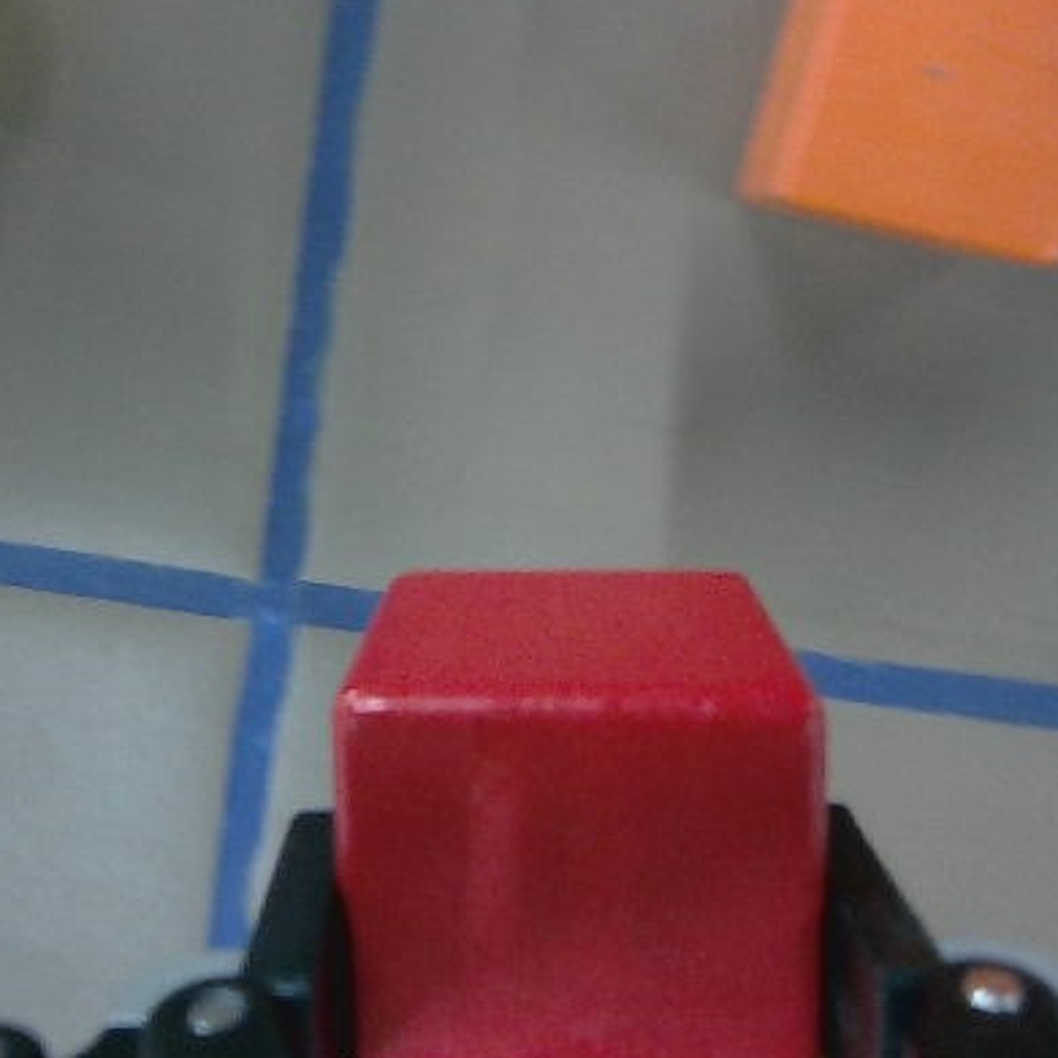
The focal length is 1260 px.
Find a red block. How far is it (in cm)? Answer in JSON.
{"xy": [584, 815], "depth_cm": 12.9}
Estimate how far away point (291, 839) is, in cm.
14.6
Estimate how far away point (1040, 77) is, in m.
0.202
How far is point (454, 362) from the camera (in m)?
0.264
